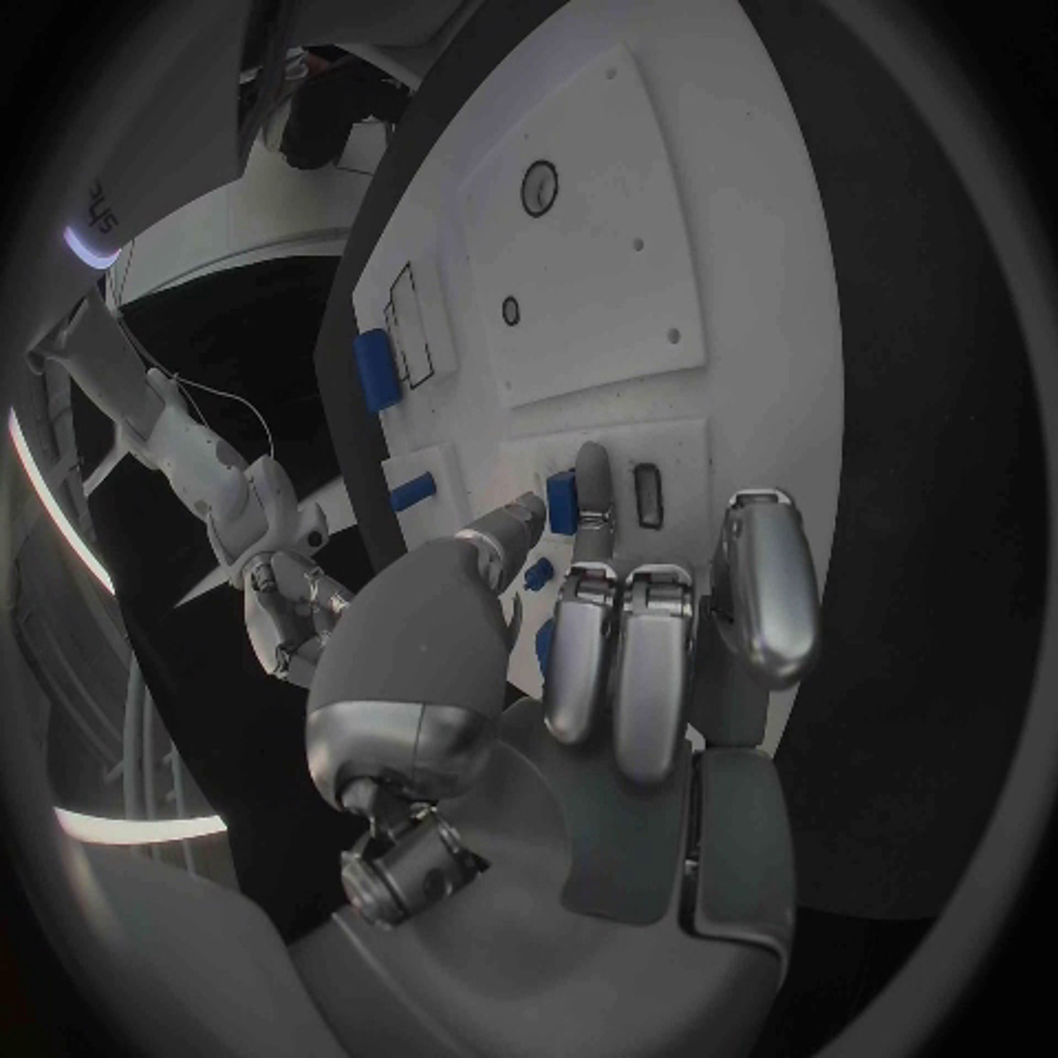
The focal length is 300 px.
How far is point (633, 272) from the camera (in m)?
0.090
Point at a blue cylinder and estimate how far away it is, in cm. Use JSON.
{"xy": [375, 369], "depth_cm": 22.7}
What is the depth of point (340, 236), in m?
1.123
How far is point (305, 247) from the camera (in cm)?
101.6
